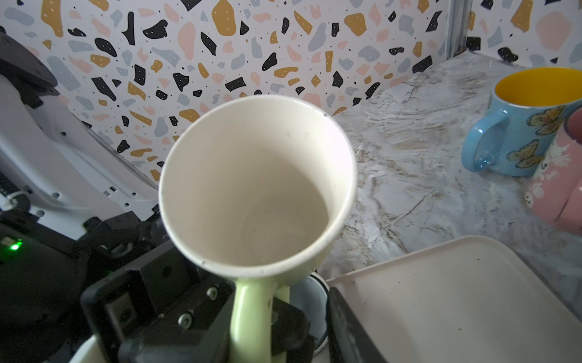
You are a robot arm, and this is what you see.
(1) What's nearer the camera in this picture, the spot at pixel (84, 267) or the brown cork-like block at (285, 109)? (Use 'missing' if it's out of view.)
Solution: missing
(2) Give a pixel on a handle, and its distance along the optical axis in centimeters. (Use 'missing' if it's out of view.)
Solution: (251, 311), 7.1 centimetres
